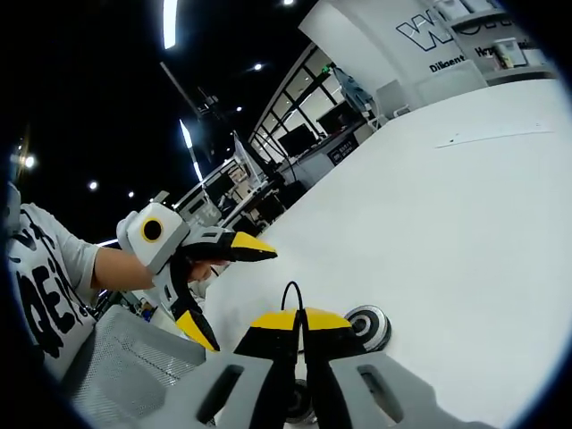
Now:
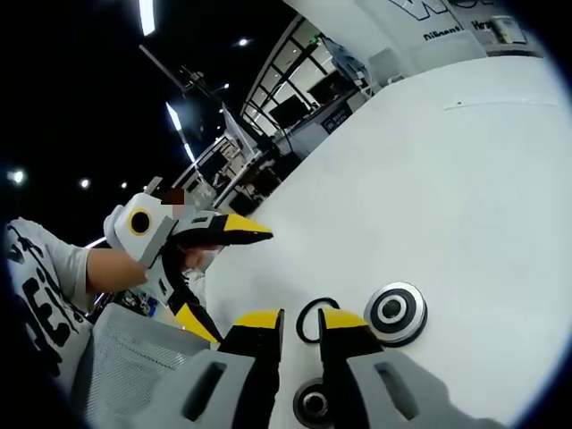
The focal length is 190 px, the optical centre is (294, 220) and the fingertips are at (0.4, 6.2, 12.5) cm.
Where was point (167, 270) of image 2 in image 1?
[174, 278]
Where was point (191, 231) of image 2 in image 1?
[200, 244]
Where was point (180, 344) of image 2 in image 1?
[177, 349]
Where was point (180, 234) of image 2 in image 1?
[190, 246]
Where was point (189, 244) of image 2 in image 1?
[197, 256]
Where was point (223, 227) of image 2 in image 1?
[231, 244]
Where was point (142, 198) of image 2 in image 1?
[156, 208]
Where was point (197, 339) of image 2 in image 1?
[194, 345]
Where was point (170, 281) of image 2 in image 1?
[175, 288]
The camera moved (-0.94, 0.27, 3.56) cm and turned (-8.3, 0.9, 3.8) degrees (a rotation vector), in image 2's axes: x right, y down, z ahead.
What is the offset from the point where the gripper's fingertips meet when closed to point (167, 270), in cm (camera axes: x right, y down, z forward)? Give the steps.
Same point in image 1: (174, 278)
Lens distortion: too large to triangulate
Depth ≈ 17.1 cm
Right of the camera ≈ -14.1 cm
Down from the camera ≈ 5.5 cm
From the fingertips = (right, down, depth) - fingertips = (-14.1, 5.5, 17.1) - (0.4, 6.2, 12.5) = (-14.5, -0.7, 4.6) cm
Between the fingers? no
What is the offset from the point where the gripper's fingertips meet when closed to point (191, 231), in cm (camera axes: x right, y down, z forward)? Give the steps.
Same point in image 1: (200, 244)
Lens distortion: too large to triangulate
Depth ≈ 19.1 cm
Right of the camera ≈ -11.5 cm
Down from the camera ≈ 1.2 cm
From the fingertips = (right, down, depth) - fingertips = (-11.5, 1.2, 19.1) - (0.4, 6.2, 12.5) = (-11.9, -5.0, 6.6) cm
Between the fingers? no
